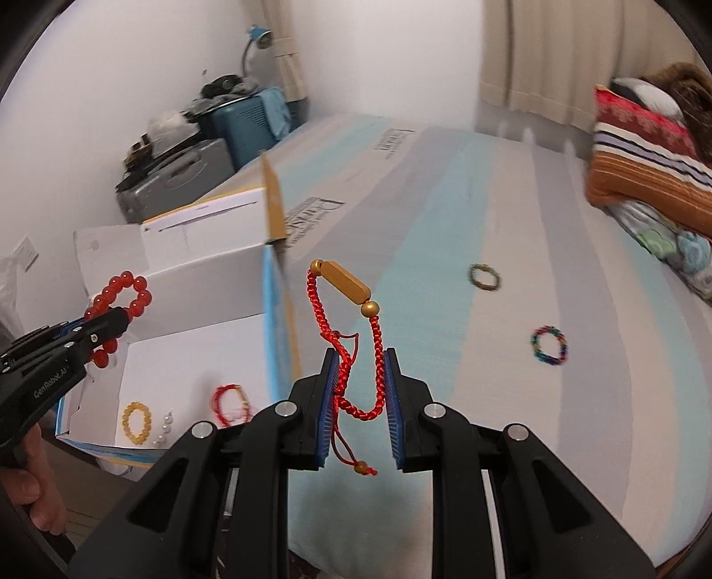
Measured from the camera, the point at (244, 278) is 34.1 cm away.
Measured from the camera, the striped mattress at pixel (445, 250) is 48.3 cm away.
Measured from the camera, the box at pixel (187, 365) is 33.2 cm away.
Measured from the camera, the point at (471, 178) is 69.8 cm away.
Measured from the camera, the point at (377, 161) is 80.5 cm away.
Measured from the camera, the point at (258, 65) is 92.8 cm away.
